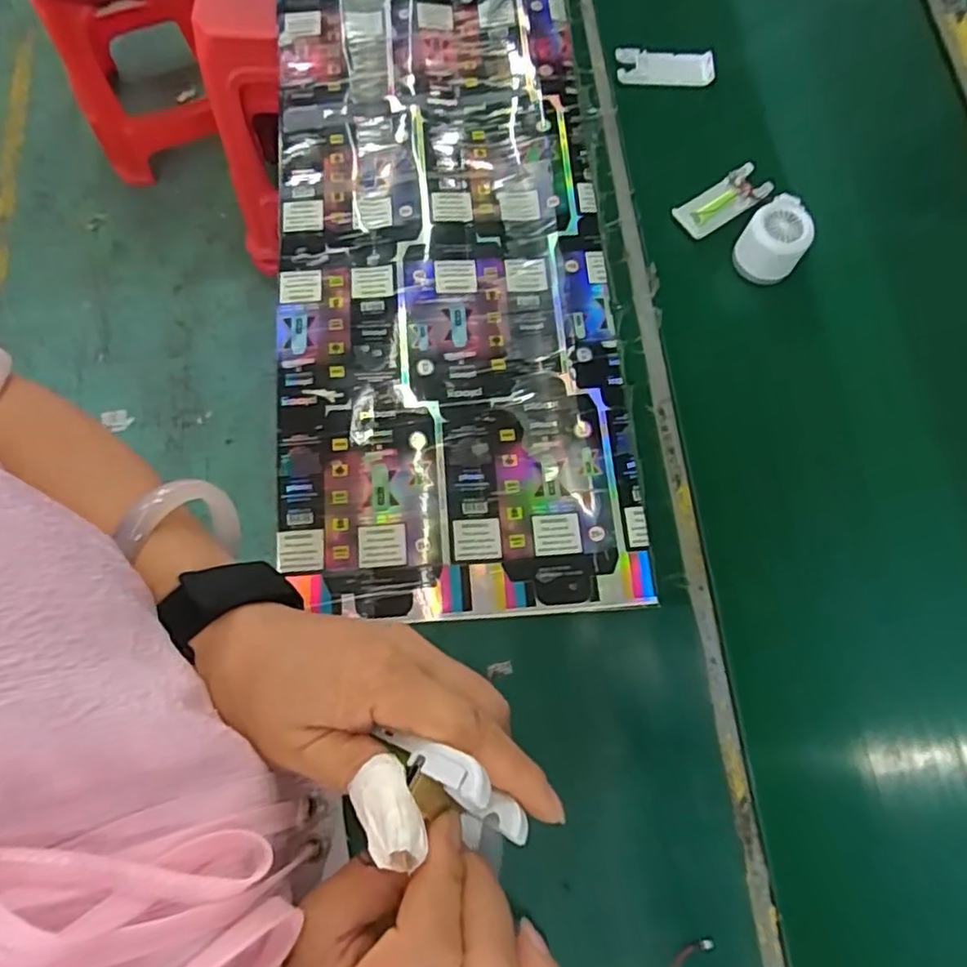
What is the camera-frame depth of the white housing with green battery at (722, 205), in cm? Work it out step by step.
Opposite edges: (686, 234), (769, 181)
Physical size across the view ≈ 10.0 cm
Size in the image = √((769 − 686)² + (234 − 181)²) = 98 px
Focal length ≈ 650 px
Distance = focal length × physical size / size in the image = 650 × 10.0 / 98 = 66.3 cm
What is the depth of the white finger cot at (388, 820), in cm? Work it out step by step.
Opposite edges: (368, 760), (410, 874)
Physical size across the view ≈ 3.9 cm
Size in the image = √((410 − 368)² + (874 − 760)²) = 121 px
Distance = focal length × physical size / size in the image = 650 × 3.9 / 121 = 21.0 cm
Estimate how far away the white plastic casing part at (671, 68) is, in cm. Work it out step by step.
Opposite edges: (616, 66), (715, 70)
Physical size across the view ≈ 10.9 cm
Size in the image = √((715 − 616)² + (70 − 66)²) = 99 px
Distance = focal length × physical size / size in the image = 650 × 10.9 / 99 = 71.6 cm
